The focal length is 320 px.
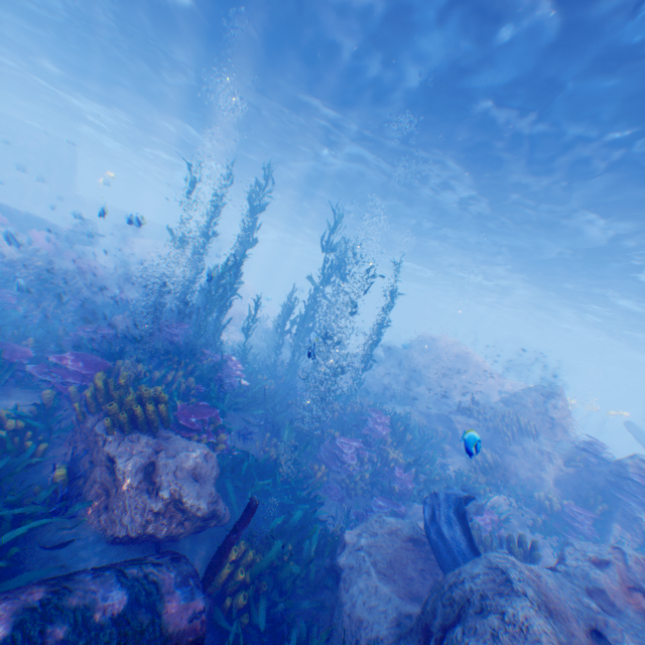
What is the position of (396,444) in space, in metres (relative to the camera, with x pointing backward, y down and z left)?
(-11.10, 4.22, -2.55)

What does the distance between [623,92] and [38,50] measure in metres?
29.2

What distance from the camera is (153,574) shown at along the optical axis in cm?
347

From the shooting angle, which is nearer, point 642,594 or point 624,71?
point 642,594

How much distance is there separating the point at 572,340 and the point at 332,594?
179ft

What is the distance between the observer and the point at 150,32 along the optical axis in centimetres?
1384

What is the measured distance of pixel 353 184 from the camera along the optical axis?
21609mm

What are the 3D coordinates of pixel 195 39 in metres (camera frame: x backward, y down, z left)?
(-13.23, -11.59, 5.23)

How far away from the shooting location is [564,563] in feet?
17.7

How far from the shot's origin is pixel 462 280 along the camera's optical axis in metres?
36.3

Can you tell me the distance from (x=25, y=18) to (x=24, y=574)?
25.3 m

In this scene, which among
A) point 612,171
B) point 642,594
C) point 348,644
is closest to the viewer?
point 348,644

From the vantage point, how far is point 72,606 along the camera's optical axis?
9.02 ft

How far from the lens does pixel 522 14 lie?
310 inches

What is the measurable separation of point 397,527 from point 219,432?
4247 millimetres

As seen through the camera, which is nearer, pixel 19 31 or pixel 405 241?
pixel 19 31

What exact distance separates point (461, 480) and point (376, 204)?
1865cm

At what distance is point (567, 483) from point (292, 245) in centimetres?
5153

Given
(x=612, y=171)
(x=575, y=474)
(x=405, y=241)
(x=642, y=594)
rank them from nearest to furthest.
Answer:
(x=642, y=594), (x=575, y=474), (x=612, y=171), (x=405, y=241)

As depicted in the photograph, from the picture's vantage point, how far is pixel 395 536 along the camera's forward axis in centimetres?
633

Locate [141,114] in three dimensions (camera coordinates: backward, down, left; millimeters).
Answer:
(-23250, -15004, 13042)

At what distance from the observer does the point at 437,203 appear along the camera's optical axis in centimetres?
1958

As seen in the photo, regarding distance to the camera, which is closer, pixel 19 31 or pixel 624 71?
pixel 624 71
